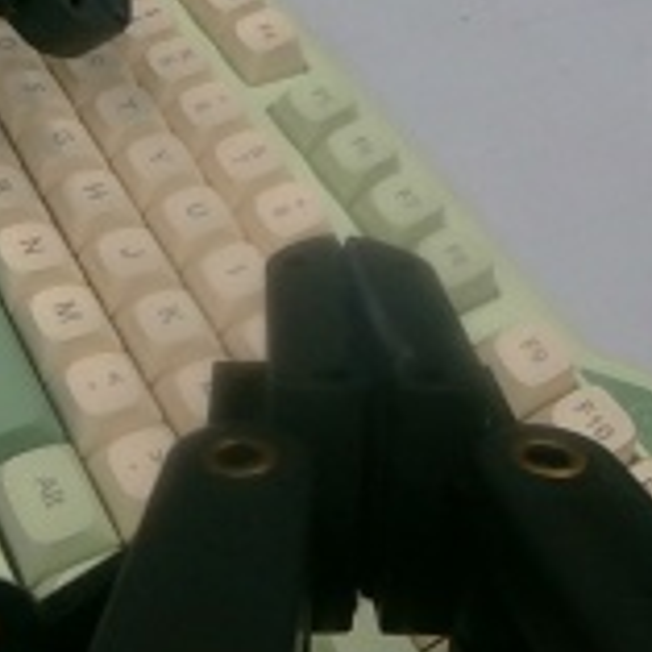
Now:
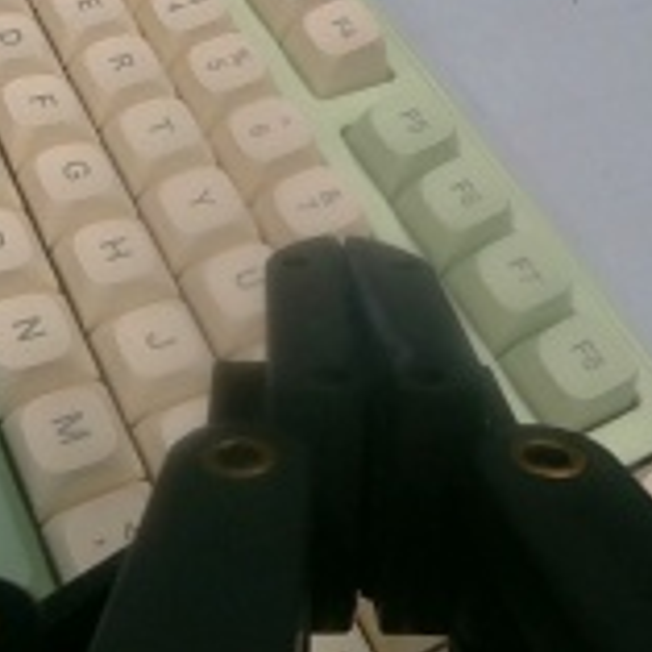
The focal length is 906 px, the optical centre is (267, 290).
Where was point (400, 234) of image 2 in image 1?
[314, 179]
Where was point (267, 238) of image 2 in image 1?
[211, 184]
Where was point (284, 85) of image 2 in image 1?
[222, 76]
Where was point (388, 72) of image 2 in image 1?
[304, 66]
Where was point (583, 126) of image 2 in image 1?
[471, 115]
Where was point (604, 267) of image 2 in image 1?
[487, 220]
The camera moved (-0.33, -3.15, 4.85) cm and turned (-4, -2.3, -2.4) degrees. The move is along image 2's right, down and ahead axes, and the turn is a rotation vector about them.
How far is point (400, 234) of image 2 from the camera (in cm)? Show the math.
Same point in image 1: (314, 179)
Lens distortion: small
Without the rotation = (314, 179) rotated by (4, 2.3, 2.4) degrees = (357, 117)
Disparity in y = 117 - 234 = -117 px
Pixels from centre = 117 - 290 = -173 px
Depth = (focal length * move down - pixels from centre * move ahead) / disparity = (906 * (-3.15) - (-173) * 4.85) / (-117) = (-2853.9 - (-839.05)) / (-117) = -2014.85 / (-117) = 17.2 cm
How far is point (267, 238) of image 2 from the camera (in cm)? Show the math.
Same point in image 1: (211, 184)
Lens distortion: small
Without the rotation = (211, 184) rotated by (4, 2.3, 2.4) degrees = (253, 118)
Disparity in y = 118 - 238 = -120 px
Pixels from centre = 118 - 290 = -172 px
Depth = (focal length * move down - pixels from centre * move ahead) / disparity = (906 * (-3.15) - (-172) * 4.85) / (-120) = (-2853.9 - (-834.2)) / (-120) = -2019.7 / (-120) = 16.8 cm
